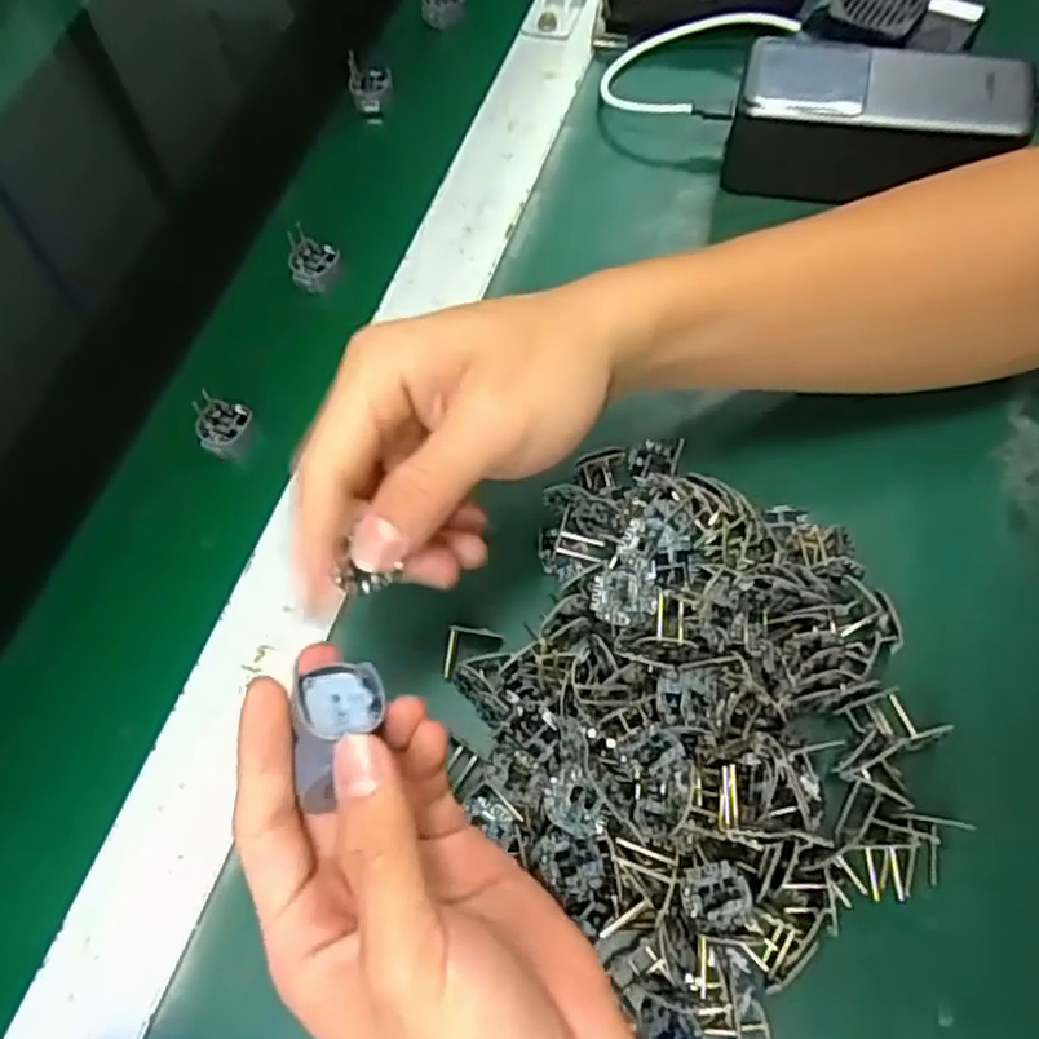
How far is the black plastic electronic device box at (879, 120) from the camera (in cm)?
41.4
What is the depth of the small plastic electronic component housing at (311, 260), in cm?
44.8
